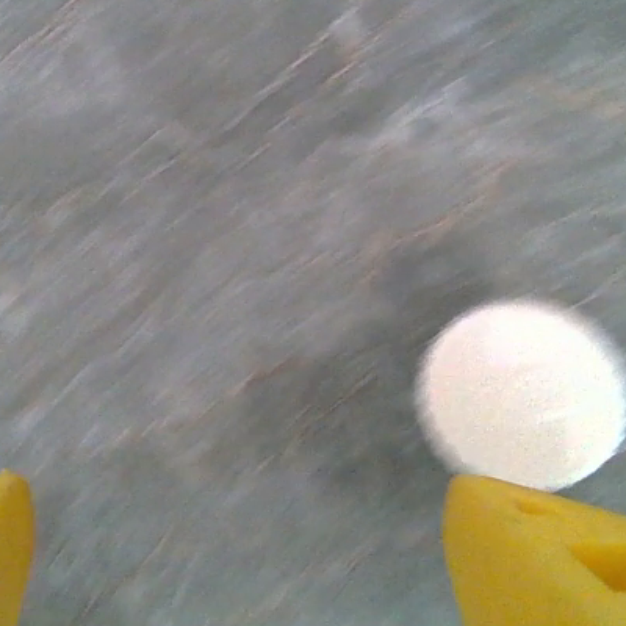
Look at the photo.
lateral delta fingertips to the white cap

0.061 meters to the right, approximately.

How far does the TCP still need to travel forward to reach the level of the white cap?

It's 0.037 meters.

